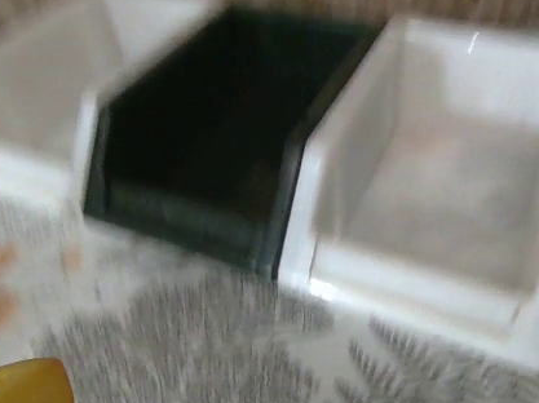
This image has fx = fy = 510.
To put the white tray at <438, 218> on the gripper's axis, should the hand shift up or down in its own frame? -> Move down.
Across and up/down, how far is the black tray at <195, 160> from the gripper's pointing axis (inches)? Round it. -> You'd move 3 inches to the left and 2 inches down.
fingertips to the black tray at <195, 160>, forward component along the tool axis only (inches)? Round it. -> 10 inches or so.
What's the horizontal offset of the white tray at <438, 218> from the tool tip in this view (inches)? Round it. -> My estimate is 3 inches to the right.
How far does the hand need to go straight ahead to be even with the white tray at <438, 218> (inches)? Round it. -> Approx. 8 inches.
